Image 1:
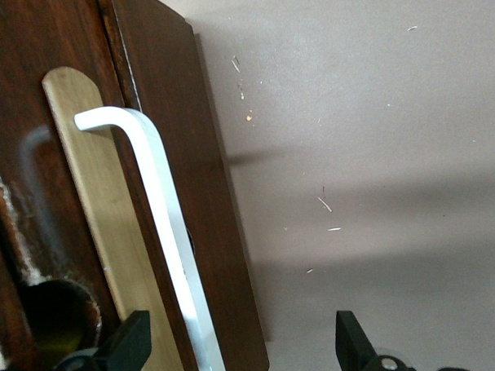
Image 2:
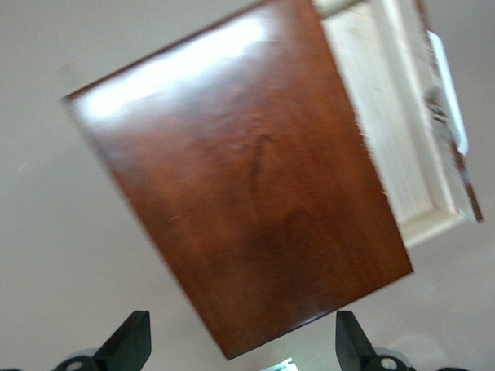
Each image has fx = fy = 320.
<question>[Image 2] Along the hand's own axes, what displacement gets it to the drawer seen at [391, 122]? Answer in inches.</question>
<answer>right 7.1 inches, up 5.6 inches, forward 10.7 inches</answer>
